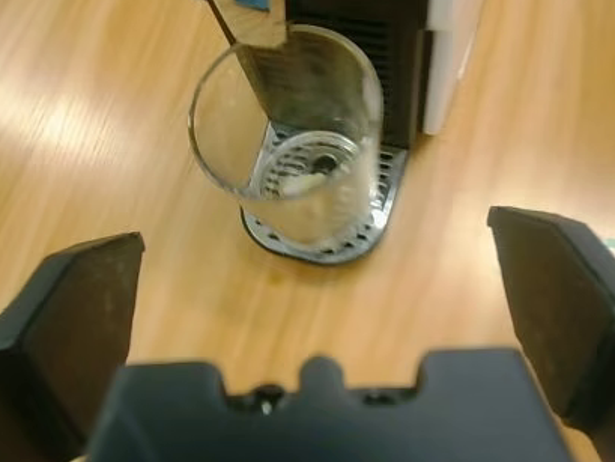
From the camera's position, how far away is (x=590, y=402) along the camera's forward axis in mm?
78

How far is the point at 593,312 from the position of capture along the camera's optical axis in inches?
2.98

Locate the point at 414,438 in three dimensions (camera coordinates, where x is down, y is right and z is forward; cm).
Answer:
(2.3, 1.2, 4.7)

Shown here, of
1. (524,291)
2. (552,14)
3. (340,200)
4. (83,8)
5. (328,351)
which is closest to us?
(524,291)

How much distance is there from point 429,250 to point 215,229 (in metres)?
0.130

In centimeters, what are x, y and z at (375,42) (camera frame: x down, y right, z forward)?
(-7.3, 2.6, 18.0)

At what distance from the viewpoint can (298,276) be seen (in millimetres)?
262

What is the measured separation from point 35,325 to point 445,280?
0.211 m

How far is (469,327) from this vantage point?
0.235 metres

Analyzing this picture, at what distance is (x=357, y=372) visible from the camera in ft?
0.784

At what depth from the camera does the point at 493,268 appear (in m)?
0.243

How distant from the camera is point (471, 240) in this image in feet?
0.820

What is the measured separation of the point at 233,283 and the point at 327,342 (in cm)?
6.7

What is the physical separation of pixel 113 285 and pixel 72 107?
278 mm

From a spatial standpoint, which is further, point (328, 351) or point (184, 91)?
point (184, 91)

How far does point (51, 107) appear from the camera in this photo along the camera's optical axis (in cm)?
33.4

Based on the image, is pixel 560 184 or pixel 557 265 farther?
pixel 560 184

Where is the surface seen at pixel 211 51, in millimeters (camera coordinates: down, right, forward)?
(-124, -67, 323)

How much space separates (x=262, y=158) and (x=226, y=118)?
0.056 m

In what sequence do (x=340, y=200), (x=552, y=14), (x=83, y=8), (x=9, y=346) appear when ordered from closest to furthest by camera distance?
(x=9, y=346), (x=340, y=200), (x=552, y=14), (x=83, y=8)

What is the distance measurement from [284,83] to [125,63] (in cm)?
17.4

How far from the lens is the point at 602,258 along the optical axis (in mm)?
82

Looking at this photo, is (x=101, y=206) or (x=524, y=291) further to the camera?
(x=101, y=206)
